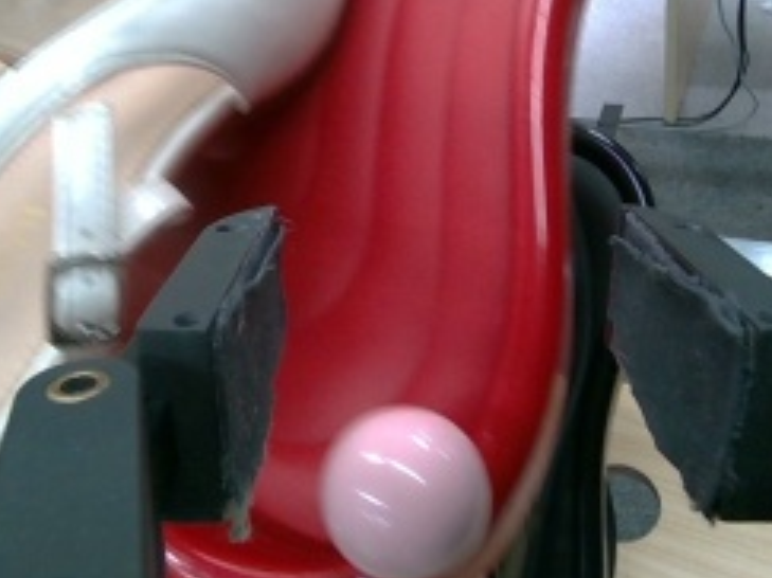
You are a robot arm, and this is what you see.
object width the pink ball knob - 1.3 in
